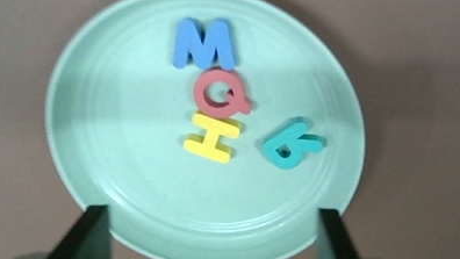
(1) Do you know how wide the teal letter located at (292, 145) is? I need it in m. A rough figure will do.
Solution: 0.03m.
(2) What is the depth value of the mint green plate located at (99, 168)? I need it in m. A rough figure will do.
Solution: 0.31m.
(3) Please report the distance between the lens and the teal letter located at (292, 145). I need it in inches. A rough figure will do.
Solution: 11in.
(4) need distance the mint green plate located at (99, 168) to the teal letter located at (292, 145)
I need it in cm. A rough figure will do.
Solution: 13cm.
